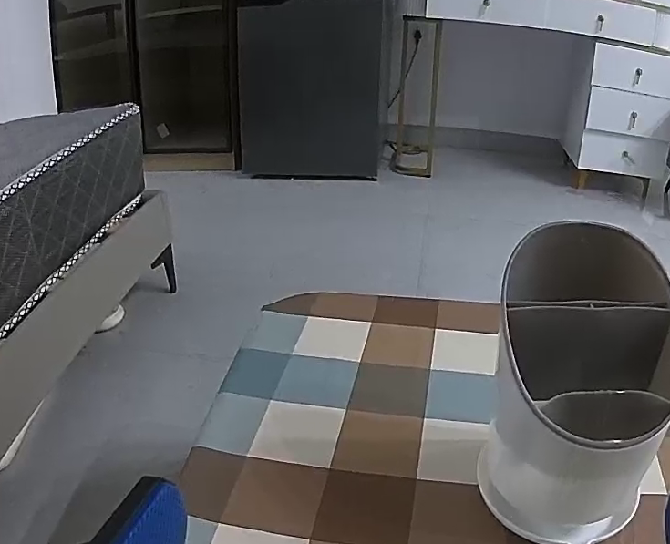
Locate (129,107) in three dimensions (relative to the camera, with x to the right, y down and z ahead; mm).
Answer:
(-434, -346, 1087)

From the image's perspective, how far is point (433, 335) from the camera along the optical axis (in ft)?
1.734

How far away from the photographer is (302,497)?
1.193 feet

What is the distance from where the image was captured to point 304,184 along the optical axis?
1.916 meters

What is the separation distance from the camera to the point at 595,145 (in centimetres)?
177.6

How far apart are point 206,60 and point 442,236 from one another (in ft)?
3.540

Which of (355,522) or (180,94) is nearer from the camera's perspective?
(355,522)

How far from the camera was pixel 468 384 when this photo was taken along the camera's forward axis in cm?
46.2

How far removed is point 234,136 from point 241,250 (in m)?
0.672

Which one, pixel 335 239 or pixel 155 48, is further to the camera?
pixel 155 48

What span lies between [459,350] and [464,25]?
1.964 meters

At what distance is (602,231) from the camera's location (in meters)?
0.315

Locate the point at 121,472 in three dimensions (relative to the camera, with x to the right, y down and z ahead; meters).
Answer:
(-0.353, 0.309, 0.820)

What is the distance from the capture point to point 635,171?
5.877 ft

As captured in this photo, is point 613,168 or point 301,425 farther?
point 613,168

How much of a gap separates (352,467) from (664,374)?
22.3cm

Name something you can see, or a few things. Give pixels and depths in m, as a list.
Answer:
- white dressing table (562,18): 1.585 m
- fridge (316,9): 1.655 m
- checkered tablecloth (335,528): 0.340 m

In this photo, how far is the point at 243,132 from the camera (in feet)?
6.229
